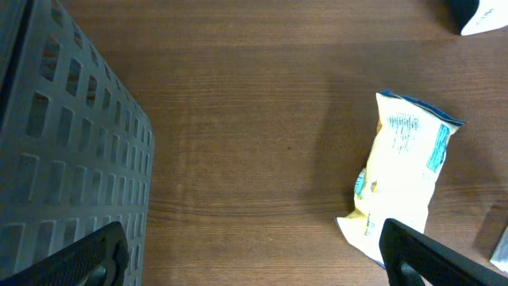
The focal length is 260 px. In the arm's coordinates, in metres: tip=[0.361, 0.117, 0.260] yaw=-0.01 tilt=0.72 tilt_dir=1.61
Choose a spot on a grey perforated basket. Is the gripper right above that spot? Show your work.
Grey perforated basket: at (76, 137)
Spot straight below the gripper: (263, 219)
Error right in the picture ≈ -0.130 m
Error up in the picture ≈ 0.059 m
Picture right, in the arm's axes = (cos(yaw), sin(yaw)) = (cos(-0.01), sin(-0.01)) = (1.000, -0.010)
Picture up, in the arm's axes = (-sin(yaw), cos(yaw)) = (0.010, 1.000)
Move = error right × picture right + error up × picture up = -0.130 × (1.000, -0.010) + 0.059 × (0.010, 1.000) = (-0.129, 0.060) m
New position = tip + move = (0.361, 0.117) + (-0.129, 0.060) = (0.232, 0.177) m
Distance to move = √((-0.129)² + 0.060²) = 0.142 m
Lined up (within 0.02 m)? 0.142 ≥ 0.02, so no
